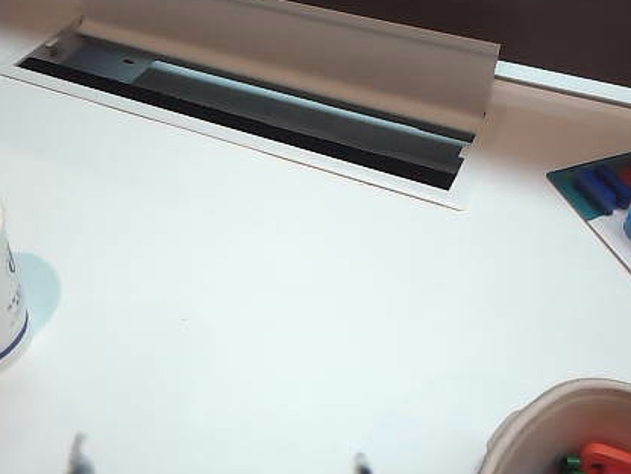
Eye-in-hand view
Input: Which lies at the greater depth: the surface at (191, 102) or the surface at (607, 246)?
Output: the surface at (191, 102)
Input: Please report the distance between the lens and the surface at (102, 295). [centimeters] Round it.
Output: 39 centimetres
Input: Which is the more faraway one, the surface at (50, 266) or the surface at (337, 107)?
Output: the surface at (337, 107)
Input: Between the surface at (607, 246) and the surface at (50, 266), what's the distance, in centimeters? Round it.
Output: 33 centimetres
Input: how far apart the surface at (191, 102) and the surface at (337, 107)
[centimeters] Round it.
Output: 11 centimetres
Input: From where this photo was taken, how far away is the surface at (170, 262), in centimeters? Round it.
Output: 41 centimetres
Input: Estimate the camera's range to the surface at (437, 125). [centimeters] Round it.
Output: 50 centimetres
